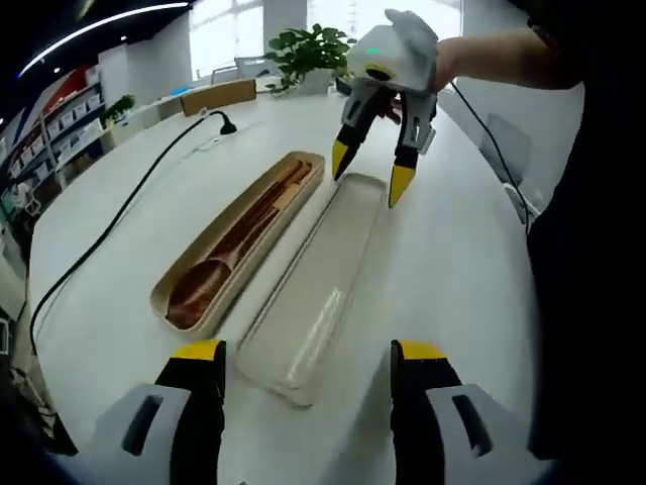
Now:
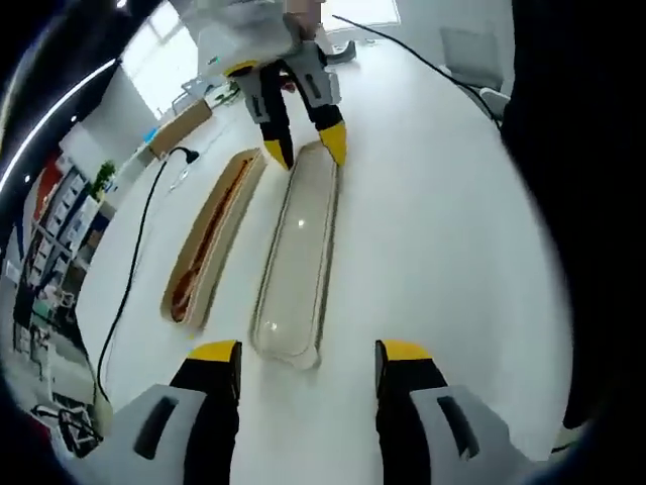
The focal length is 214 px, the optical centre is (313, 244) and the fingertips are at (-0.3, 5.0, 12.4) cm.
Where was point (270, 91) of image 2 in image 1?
[370, 105]
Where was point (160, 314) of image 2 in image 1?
[148, 303]
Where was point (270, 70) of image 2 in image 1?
[387, 91]
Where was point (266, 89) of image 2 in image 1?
[370, 102]
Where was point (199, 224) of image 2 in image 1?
[232, 209]
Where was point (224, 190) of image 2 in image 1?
[271, 182]
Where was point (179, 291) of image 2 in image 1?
[184, 285]
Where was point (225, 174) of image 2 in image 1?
[278, 165]
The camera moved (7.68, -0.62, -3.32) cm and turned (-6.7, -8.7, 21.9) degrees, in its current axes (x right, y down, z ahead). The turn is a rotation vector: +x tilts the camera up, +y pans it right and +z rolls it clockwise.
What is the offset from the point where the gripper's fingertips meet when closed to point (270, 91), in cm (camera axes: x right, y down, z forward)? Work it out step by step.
In image 1: (370, 105)
Lens distortion: too large to triangulate
Depth ~ 17.3 cm
Right of the camera ~ -4.4 cm
Down from the camera ~ -15.4 cm
Offset = (right, down, depth) - fingertips = (-4.4, -15.4, 17.3) - (-0.3, 5.0, 12.4) = (-4.1, -20.4, 4.9) cm
Would closing now pinch that exact spot? no
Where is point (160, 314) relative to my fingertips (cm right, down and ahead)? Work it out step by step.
In image 1: (148, 303)
Lens distortion: too large to triangulate
Depth ~ 16.5 cm
Right of the camera ~ -15.3 cm
Down from the camera ~ 7.1 cm
Offset = (right, down, depth) - fingertips = (-15.3, 7.1, 16.5) - (-0.3, 5.0, 12.4) = (-15.0, 2.1, 4.1) cm
Would closing now pinch that exact spot? no
